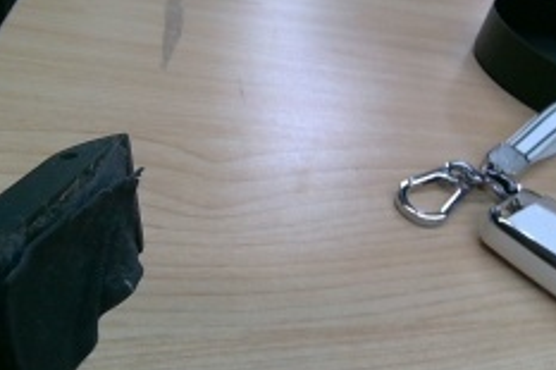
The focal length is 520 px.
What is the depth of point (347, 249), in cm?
17.6
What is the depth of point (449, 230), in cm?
19.8
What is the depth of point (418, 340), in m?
0.154
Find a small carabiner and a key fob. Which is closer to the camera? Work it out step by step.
Small carabiner: at (454, 177), depth ≈ 22.0 cm
Key fob: at (547, 237), depth ≈ 18.8 cm
Compare the depths: 18.8 < 22.0
Closer: key fob
